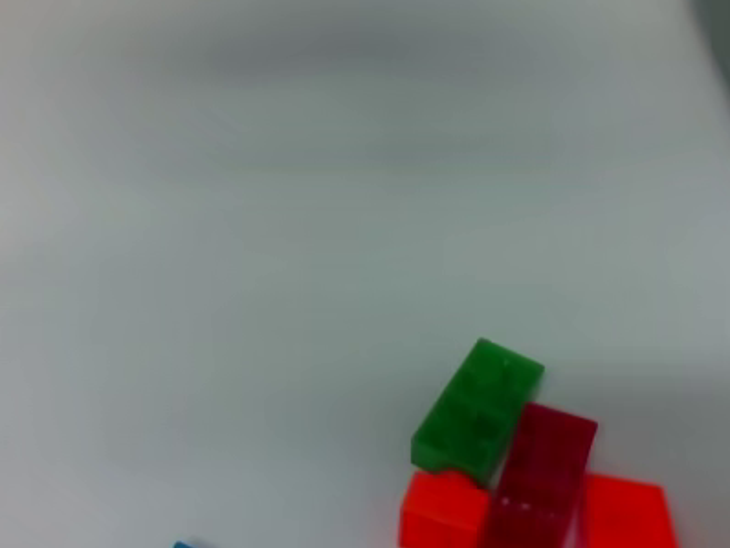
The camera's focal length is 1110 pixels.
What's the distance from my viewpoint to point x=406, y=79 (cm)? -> 32.6cm or so.
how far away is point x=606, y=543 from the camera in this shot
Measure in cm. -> Maybe 20.4cm.
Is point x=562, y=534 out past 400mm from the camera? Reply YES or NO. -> NO
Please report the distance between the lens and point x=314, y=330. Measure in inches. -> I'd estimate 10.3in.
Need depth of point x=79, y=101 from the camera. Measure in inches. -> Around 12.5in.
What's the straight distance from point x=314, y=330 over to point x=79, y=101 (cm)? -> My estimate is 10.7cm.
